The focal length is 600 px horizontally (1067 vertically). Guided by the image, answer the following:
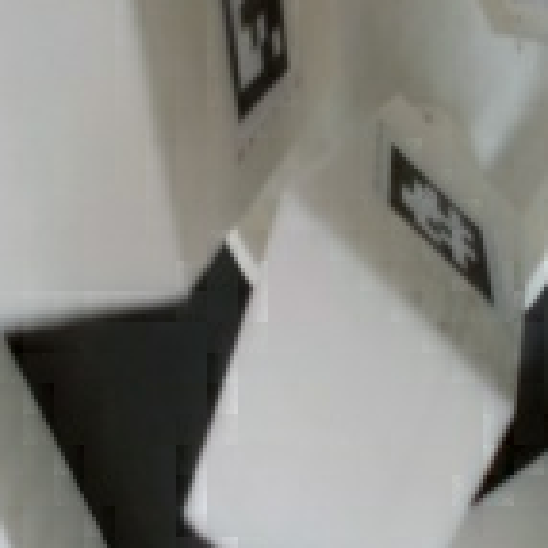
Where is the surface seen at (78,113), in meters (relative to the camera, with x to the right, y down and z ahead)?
(-0.025, -0.012, 0.082)

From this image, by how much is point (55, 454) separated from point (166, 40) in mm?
149

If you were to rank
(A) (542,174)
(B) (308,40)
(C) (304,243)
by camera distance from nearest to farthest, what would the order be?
(C) (304,243)
(B) (308,40)
(A) (542,174)

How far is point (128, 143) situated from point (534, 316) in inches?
5.12

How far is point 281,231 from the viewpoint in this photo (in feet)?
0.255

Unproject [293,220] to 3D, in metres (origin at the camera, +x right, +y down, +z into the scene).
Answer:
(0.002, -0.004, 0.077)

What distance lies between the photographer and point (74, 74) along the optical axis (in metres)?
0.081

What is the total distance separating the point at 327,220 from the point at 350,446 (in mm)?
18

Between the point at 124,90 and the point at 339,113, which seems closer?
the point at 124,90

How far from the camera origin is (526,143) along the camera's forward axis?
0.488ft

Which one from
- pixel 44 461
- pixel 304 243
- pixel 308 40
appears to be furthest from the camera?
pixel 44 461

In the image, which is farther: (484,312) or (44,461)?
(44,461)

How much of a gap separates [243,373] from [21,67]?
3.6 cm

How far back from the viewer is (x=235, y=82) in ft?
0.323

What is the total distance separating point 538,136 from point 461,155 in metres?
0.026

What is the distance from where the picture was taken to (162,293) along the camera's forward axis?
8.6 cm

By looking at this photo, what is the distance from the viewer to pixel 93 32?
7.9 cm

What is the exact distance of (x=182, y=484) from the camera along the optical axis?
0.209 metres

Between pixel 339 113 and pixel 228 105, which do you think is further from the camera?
pixel 339 113

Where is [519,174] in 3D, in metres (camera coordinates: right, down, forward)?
(0.063, -0.014, 0.151)

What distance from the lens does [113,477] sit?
214 millimetres

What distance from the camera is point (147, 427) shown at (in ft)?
0.676
